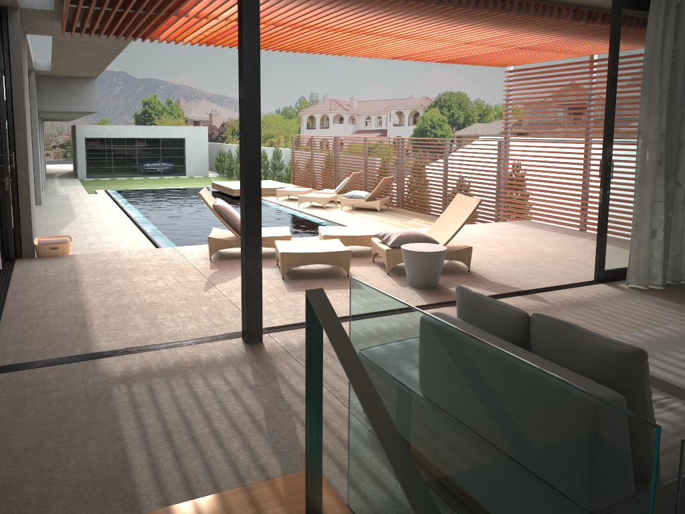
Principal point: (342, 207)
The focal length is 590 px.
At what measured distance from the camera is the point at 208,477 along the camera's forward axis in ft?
8.73

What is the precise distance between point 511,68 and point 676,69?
5252mm

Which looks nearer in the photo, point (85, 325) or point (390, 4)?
point (85, 325)

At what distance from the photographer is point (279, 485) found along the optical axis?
2607 millimetres

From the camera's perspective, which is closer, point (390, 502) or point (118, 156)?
point (390, 502)

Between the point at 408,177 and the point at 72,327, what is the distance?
10313 millimetres

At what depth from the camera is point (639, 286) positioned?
20.0 feet

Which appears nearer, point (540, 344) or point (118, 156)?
point (540, 344)

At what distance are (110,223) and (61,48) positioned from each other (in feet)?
11.3

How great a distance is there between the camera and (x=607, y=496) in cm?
128

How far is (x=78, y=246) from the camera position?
31.2 feet

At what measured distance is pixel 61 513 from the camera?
7.88 feet

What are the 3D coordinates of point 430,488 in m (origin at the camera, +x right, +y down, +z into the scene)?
(0.28, 0.90, 1.90)

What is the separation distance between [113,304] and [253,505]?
3.36m

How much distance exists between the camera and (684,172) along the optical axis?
6010mm

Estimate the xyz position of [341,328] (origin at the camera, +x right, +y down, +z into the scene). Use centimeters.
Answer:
(0, 42, 203)

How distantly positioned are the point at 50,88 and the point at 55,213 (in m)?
4.37

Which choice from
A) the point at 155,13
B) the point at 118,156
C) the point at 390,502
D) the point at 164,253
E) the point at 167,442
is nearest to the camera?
the point at 390,502

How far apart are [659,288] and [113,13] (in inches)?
248

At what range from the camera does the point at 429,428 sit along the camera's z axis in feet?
6.20

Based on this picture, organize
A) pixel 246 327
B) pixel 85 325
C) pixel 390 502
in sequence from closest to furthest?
pixel 390 502 → pixel 246 327 → pixel 85 325

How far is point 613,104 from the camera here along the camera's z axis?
604 centimetres

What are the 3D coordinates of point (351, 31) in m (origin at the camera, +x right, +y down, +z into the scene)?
(0.11, -2.13, 7.15)
